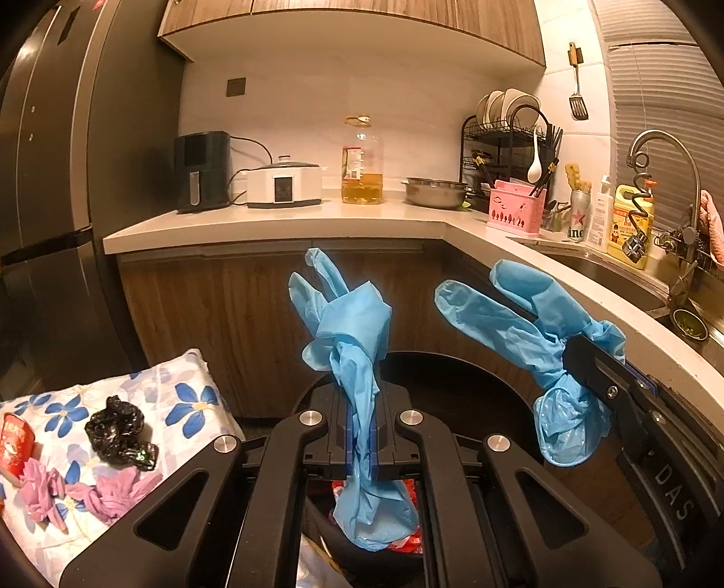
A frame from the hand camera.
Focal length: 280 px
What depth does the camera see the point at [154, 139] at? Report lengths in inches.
The depth is 28.8in.
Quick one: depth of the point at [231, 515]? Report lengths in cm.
The camera is 4.8cm from the point at [231, 515].
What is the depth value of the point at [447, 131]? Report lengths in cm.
About 110.5cm from the camera.
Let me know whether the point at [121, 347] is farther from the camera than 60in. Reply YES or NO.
NO
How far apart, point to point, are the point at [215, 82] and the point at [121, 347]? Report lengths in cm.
Just about 114.1cm.
